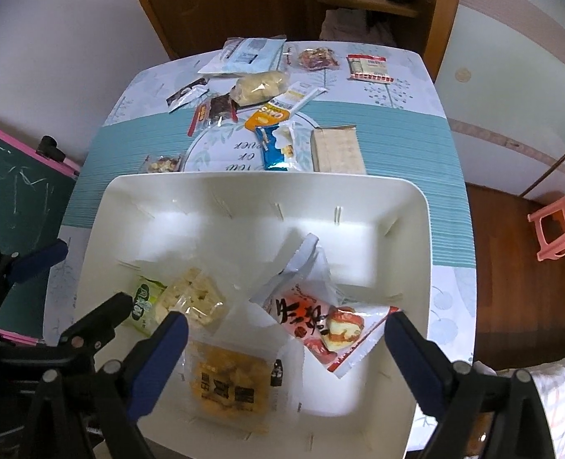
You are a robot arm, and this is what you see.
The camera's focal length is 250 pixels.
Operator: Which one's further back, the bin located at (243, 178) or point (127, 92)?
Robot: Point (127, 92).
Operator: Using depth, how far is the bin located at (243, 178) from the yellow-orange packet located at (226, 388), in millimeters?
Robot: ~185 millimeters
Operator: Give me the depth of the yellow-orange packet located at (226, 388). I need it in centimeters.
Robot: About 18.5 centimeters from the camera.
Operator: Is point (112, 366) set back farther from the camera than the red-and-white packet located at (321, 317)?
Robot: No.
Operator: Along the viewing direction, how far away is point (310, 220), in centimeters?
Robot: The camera is 26.7 centimeters from point (310, 220).
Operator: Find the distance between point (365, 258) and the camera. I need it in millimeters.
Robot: The camera is 250 millimeters from point (365, 258).
